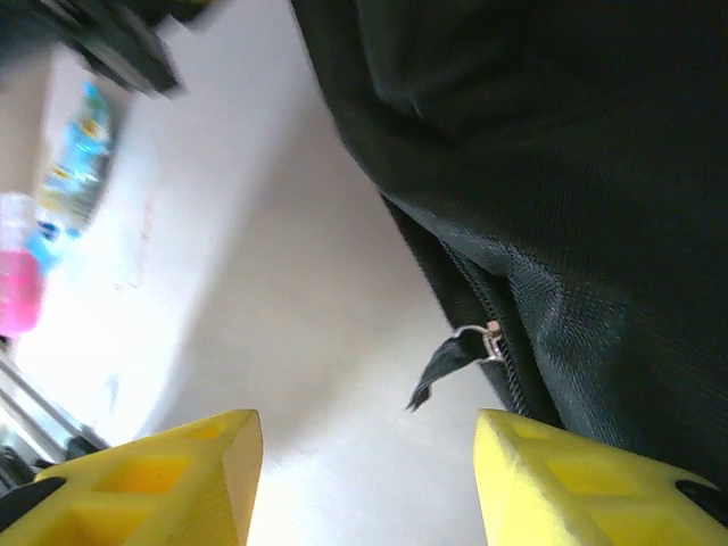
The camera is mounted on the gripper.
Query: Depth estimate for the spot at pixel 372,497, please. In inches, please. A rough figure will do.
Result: approximately 10 in
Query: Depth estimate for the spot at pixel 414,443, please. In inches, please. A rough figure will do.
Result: approximately 10 in
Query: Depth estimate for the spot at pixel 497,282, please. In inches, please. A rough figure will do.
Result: approximately 8 in
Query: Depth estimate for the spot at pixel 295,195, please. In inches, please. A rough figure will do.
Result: approximately 11 in
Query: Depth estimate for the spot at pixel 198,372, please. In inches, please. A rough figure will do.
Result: approximately 13 in
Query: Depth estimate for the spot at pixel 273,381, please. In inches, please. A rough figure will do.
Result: approximately 12 in
